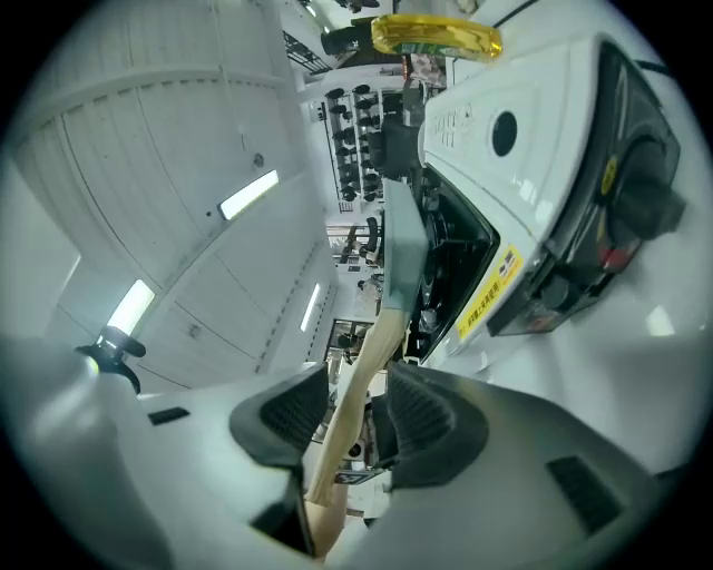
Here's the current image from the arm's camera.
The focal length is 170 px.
I need to know: is the yellow label at [497, 287] nearer the camera than the spot at [306, 196] is? Reply YES or NO. -> YES
Judging from the image, how far is the spot at [221, 374] from the yellow label at [497, 287]? (Unit: meters) -> 2.66 meters
How far away does the spot at [221, 374] sit from the point where this was shot? (Unit: meters) -> 1.65 meters
Taking depth into account, what's the distance between the spot at [201, 288] and the spot at [306, 196]? (Unit: meters) -> 2.95 meters
